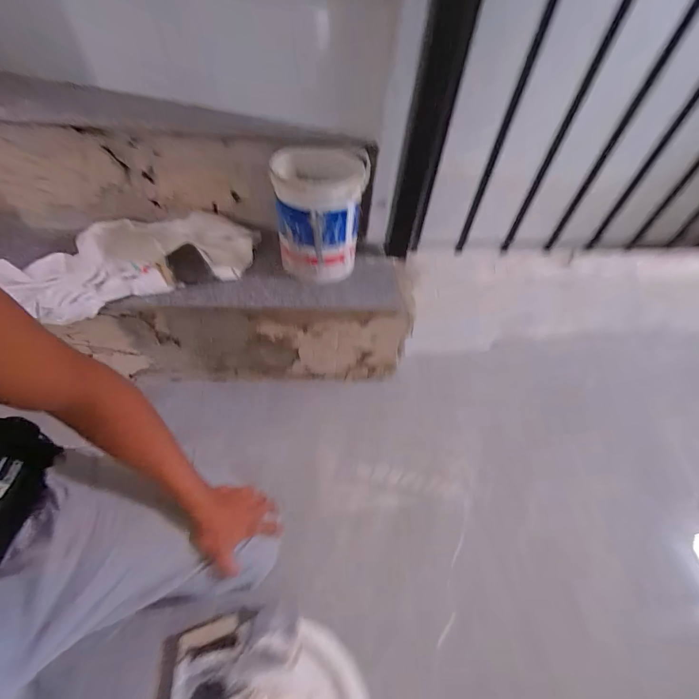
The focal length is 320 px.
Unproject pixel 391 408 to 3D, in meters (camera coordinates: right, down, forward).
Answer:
(0.120, 0.171, 0.925)

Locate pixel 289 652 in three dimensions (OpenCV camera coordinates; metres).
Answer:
(-0.094, 0.473, 0.500)

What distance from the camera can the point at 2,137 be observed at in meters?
0.634

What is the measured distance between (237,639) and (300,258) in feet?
2.269

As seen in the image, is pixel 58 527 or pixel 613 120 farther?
pixel 613 120

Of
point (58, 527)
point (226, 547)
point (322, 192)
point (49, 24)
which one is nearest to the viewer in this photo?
point (58, 527)

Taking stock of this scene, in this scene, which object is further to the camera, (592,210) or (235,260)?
(592,210)

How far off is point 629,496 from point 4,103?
161.1 centimetres

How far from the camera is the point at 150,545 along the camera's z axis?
42.9cm

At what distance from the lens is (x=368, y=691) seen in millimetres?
510

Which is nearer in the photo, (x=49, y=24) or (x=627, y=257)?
(x=49, y=24)

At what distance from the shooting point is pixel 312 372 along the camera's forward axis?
0.854m

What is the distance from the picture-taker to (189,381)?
84.3cm

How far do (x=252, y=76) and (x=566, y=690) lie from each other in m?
1.240

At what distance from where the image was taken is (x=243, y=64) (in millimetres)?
628

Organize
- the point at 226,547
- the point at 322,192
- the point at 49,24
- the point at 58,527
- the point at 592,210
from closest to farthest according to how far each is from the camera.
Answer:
the point at 58,527 → the point at 226,547 → the point at 322,192 → the point at 49,24 → the point at 592,210

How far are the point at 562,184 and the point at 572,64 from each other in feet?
0.960

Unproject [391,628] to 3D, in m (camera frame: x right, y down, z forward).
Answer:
(0.075, 0.498, 0.570)

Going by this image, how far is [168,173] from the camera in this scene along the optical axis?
712mm

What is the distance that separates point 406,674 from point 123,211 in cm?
108.9

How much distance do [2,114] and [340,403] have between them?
953 millimetres

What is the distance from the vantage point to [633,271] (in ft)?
3.223

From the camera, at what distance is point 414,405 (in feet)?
3.017
